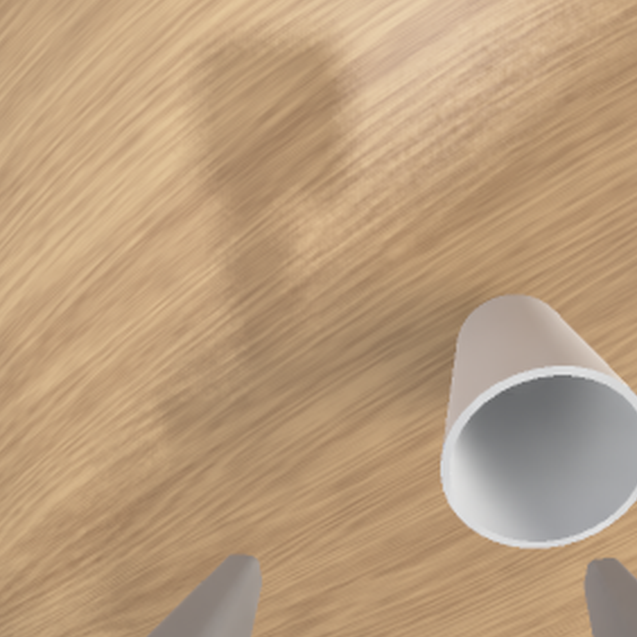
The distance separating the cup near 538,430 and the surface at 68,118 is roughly 9.5 inches.
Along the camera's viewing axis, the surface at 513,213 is 9.8 inches out.
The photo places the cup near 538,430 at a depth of 9.8 inches.
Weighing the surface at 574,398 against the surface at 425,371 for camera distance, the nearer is the surface at 574,398.
